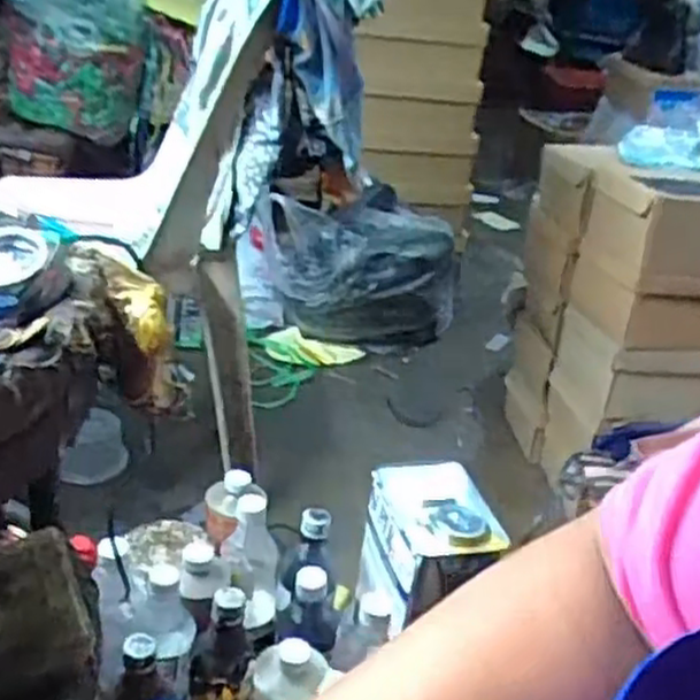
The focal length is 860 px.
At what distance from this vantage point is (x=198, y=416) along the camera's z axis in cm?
140.9

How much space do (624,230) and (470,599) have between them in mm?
872

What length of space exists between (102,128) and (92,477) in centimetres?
85.9

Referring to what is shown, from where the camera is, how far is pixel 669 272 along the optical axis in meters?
1.101

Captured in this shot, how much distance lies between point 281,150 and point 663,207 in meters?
0.465

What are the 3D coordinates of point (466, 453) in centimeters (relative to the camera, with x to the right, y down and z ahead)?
(20.5, 18.3, 153.1)

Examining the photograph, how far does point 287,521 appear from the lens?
4.090 ft

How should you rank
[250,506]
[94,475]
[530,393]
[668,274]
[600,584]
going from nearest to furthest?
1. [600,584]
2. [250,506]
3. [668,274]
4. [94,475]
5. [530,393]

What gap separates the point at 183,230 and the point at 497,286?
1278 millimetres

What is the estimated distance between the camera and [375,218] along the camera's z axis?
1.718 m

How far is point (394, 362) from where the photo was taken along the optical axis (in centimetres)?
166.9

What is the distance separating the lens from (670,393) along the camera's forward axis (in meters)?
1.171

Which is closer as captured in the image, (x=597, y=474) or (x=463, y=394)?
(x=597, y=474)

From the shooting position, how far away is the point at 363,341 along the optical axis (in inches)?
67.45

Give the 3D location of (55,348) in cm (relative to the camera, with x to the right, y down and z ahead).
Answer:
(-15.9, -0.1, 46.2)

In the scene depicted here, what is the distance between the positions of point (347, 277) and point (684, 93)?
122.6cm

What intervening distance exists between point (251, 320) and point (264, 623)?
0.796m

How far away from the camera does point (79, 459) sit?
1279 millimetres

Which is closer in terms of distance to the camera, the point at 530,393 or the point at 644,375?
the point at 644,375

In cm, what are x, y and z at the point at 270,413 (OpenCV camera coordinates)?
(-13.7, 10.9, 148.1)

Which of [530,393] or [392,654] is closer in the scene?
[392,654]

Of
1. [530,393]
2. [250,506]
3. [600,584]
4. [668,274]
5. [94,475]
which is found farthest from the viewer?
[530,393]

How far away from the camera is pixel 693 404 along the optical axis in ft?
3.866
